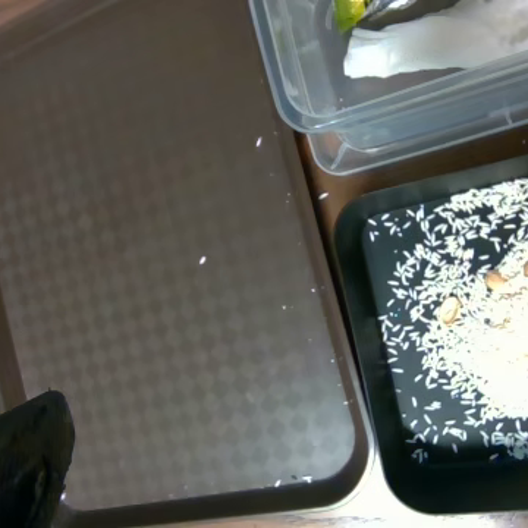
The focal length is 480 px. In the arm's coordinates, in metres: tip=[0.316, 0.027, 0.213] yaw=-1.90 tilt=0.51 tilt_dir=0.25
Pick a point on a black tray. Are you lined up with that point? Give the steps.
Black tray: at (453, 484)
Spot straight below the gripper: (402, 314)
Offset right in the picture ≈ 0.032 m
Offset up in the picture ≈ -0.104 m
Picture right, in the arm's axes = (cos(yaw), sin(yaw)) = (cos(-1.90), sin(-1.90)) = (-0.323, -0.946)
Picture up, in the arm's axes = (-sin(yaw), cos(yaw)) = (0.946, -0.323)
Move = offset right × picture right + offset up × picture up = 0.032 × (-0.323, -0.946) + (-0.104) × (0.946, -0.323) = (-0.109, 0.003) m
New position = tip + move = (0.316, 0.027) + (-0.109, 0.003) = (0.207, 0.030) m
Distance to move = √((-0.109)² + 0.003²) = 0.109 m
Lined up (within 0.02 m)? 0.109 ≥ 0.02, so no
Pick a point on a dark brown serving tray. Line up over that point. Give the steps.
Dark brown serving tray: at (156, 305)
Spot straight below the gripper: (402, 314)
Offset right in the picture ≈ -0.182 m
Offset up in the picture ≈ -0.001 m
Picture right, in the arm's axes = (cos(yaw), sin(yaw)) = (cos(-1.90), sin(-1.90)) = (-0.323, -0.946)
Picture up, in the arm's axes = (-sin(yaw), cos(yaw)) = (0.946, -0.323)
Move = offset right × picture right + offset up × picture up = -0.182 × (-0.323, -0.946) + (-0.001) × (0.946, -0.323) = (0.058, 0.172) m
New position = tip + move = (0.316, 0.027) + (0.058, 0.172) = (0.374, 0.199) m
Distance to move = √(0.058² + 0.172²) = 0.182 m
Lined up before moving (within 0.02 m)? 0.182 ≥ 0.02, so no
